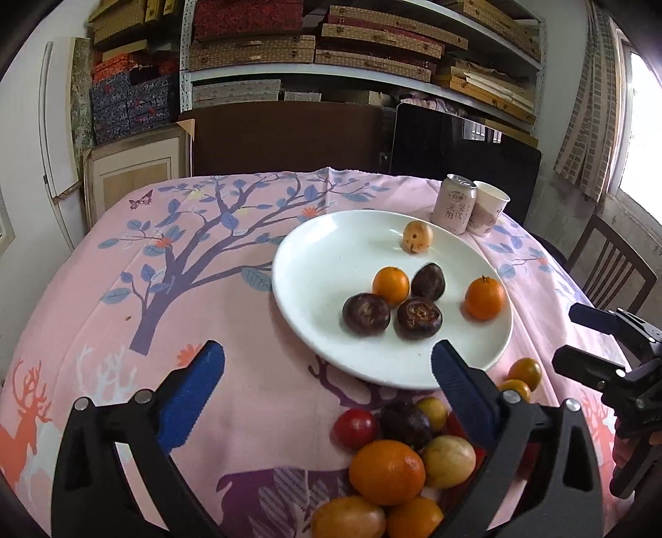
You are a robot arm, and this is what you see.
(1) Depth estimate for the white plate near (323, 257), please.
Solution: The white plate near (323, 257) sits 29.3 centimeters from the camera.
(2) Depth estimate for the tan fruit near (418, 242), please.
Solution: The tan fruit near (418, 242) sits 31.0 centimeters from the camera.
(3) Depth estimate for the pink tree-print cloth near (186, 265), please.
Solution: The pink tree-print cloth near (186, 265) sits 27.5 centimeters from the camera.
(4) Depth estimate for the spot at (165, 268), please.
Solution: The spot at (165, 268) sits 26.8 centimeters from the camera.
